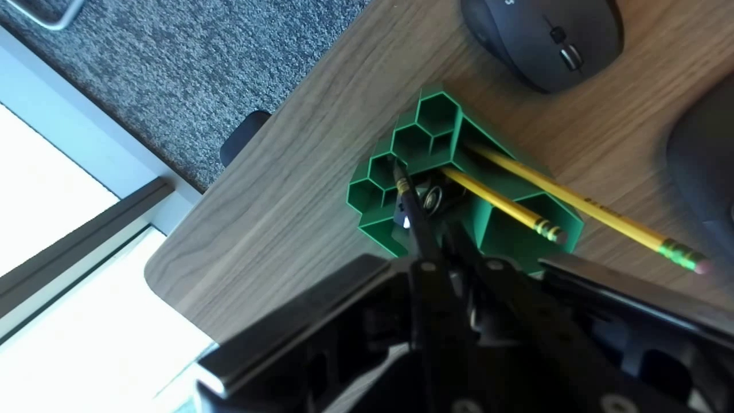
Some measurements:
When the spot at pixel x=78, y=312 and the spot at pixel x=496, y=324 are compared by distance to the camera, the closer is the spot at pixel x=496, y=324.
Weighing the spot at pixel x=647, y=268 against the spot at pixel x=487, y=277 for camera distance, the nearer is the spot at pixel x=487, y=277.
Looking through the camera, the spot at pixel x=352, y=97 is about 31 cm away.
